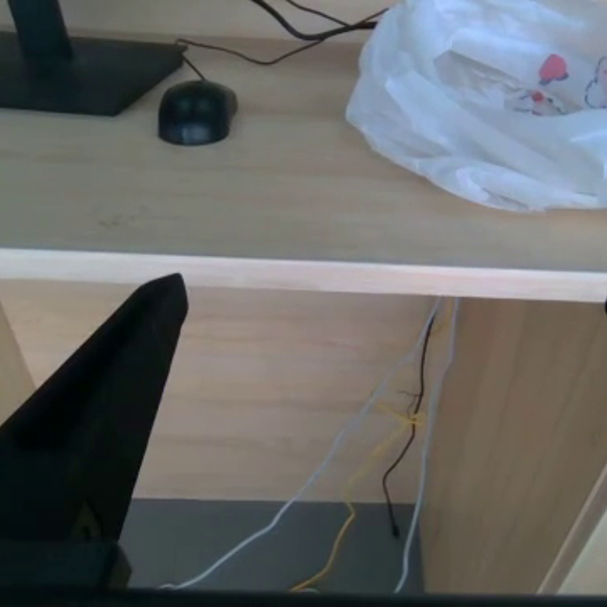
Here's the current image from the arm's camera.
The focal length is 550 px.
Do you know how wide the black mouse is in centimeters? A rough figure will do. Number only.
5
